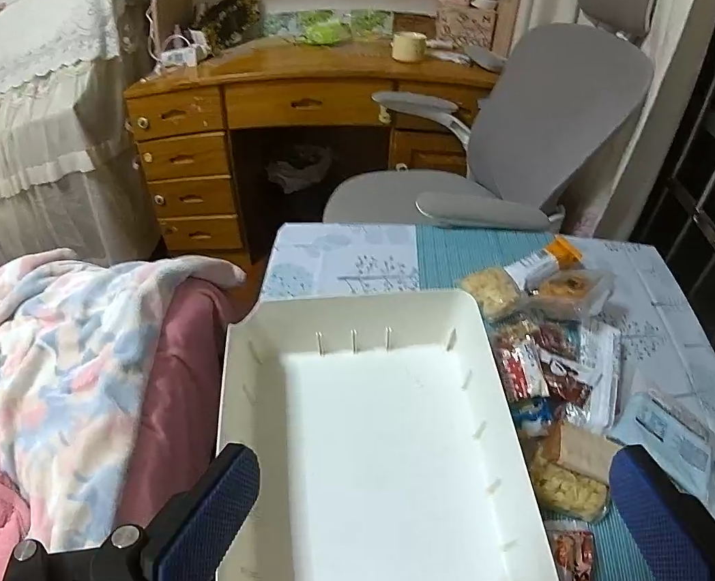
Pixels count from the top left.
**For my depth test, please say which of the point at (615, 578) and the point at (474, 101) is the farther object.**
The point at (474, 101).

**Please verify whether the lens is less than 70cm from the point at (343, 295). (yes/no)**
Yes.

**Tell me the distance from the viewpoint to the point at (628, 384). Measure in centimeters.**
About 43.6cm.

